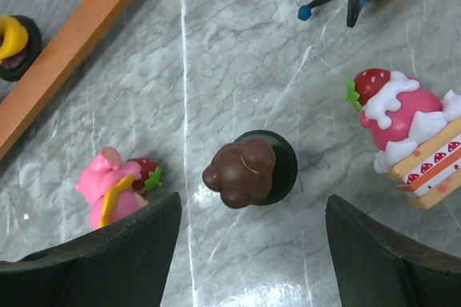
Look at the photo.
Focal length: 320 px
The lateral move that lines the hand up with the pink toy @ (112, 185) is 8.1 cm to the left.
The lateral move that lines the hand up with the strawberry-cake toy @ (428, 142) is 7.9 cm to the right.
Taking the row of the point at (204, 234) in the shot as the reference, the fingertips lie above it.
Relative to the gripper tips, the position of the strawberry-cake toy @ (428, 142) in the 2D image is higher.
